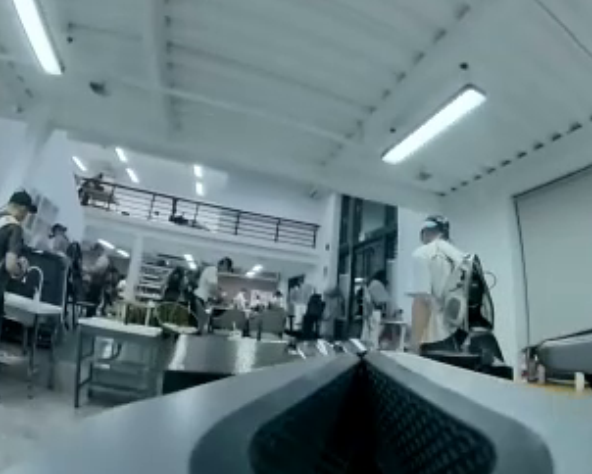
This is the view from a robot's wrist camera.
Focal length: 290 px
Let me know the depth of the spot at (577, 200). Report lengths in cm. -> Somewhere near 227.0 cm.
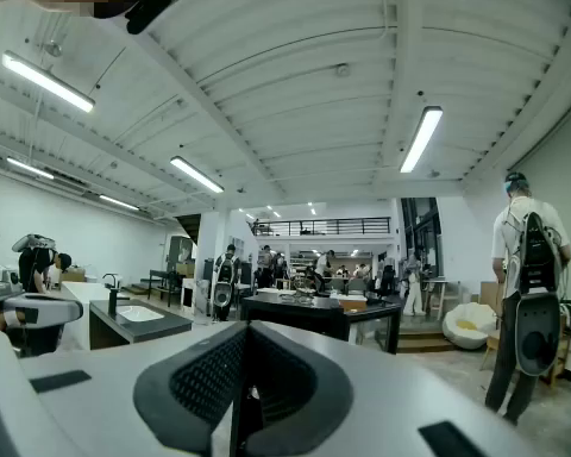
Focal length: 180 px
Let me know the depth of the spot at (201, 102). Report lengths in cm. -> Somewhere near 150.1 cm.
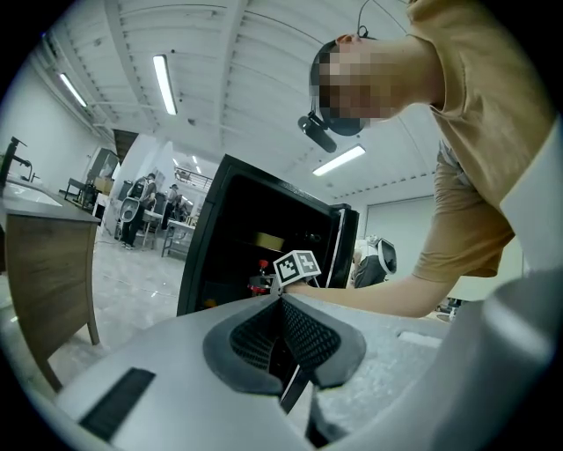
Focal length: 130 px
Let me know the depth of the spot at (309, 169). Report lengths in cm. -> Somewhere near 309.8 cm.
